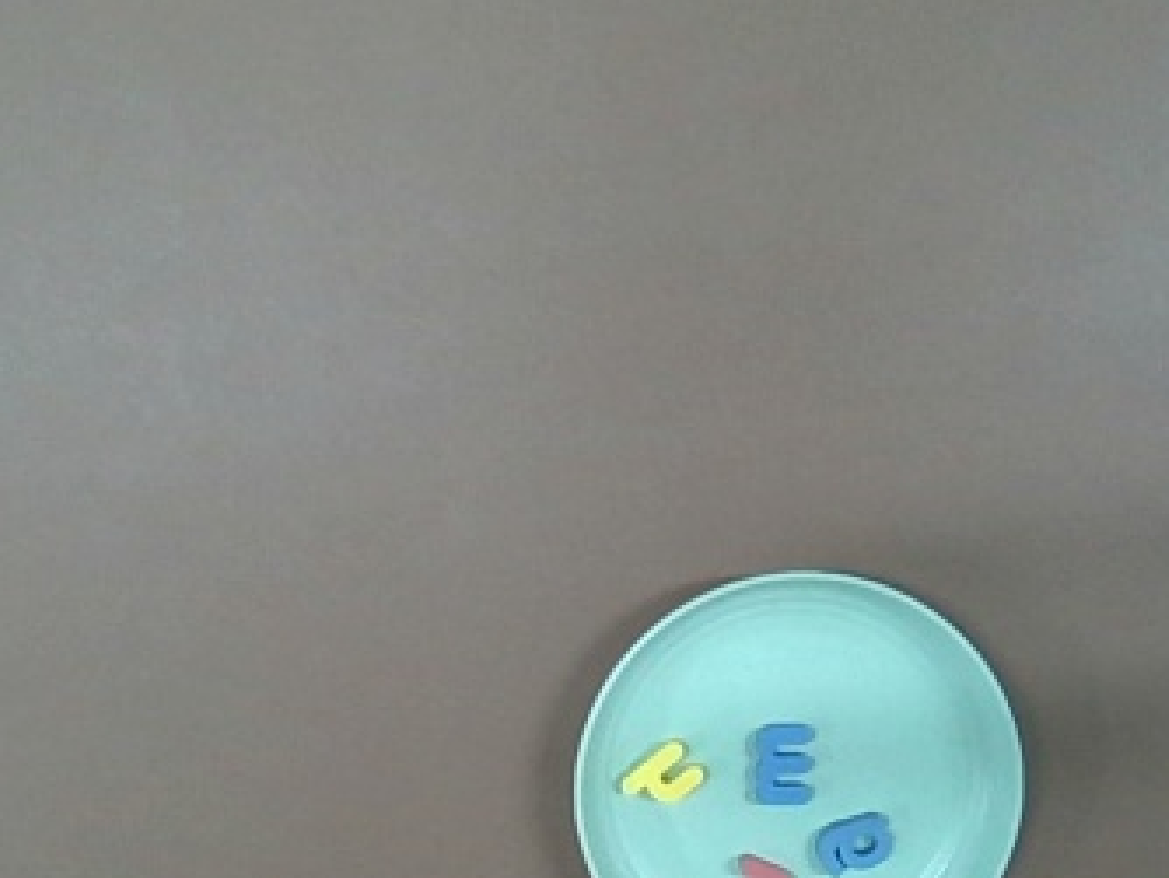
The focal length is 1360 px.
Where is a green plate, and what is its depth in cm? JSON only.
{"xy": [904, 760], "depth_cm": 62.2}
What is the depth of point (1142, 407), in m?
0.603
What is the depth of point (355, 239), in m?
0.593
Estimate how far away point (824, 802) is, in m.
0.625
